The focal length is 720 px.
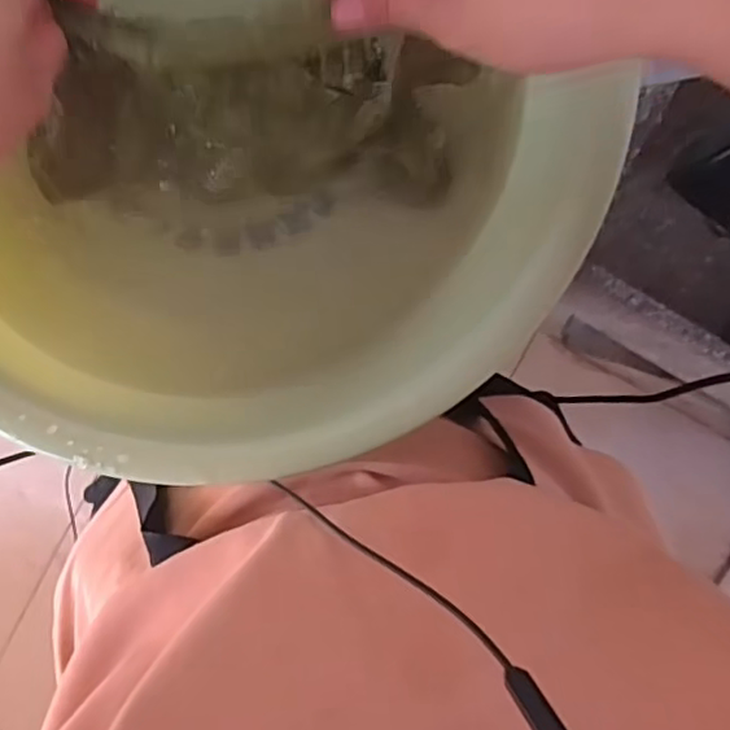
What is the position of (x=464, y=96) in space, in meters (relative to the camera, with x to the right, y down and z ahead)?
(0.047, -0.132, 0.360)

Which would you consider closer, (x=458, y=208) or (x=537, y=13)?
(x=537, y=13)

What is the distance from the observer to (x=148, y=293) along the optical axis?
353 mm

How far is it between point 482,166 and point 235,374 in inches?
6.46

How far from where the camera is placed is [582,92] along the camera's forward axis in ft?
1.021

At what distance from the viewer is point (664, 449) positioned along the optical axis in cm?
153.6

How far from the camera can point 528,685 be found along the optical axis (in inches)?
7.74

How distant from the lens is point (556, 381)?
141.2 centimetres

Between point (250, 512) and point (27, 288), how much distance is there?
0.151 m

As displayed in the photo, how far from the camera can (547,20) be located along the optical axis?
23.4 cm

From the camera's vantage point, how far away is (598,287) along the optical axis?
713 mm

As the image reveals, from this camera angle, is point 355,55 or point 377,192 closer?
point 355,55

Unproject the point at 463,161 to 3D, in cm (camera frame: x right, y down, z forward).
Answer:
(4.9, -10.5, 37.6)

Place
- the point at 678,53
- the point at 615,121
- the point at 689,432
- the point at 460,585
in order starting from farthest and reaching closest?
the point at 689,432
the point at 615,121
the point at 460,585
the point at 678,53

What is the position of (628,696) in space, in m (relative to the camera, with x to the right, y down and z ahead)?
(0.080, 0.103, 0.238)

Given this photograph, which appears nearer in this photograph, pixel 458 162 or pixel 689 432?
pixel 458 162

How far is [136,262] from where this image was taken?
349mm

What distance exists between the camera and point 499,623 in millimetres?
260

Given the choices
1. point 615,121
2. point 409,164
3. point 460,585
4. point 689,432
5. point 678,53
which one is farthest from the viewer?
point 689,432

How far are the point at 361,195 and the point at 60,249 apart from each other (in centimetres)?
16.2

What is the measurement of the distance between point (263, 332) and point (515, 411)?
0.595 feet

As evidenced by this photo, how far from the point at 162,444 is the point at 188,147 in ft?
0.461

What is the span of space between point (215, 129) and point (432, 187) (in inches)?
4.60
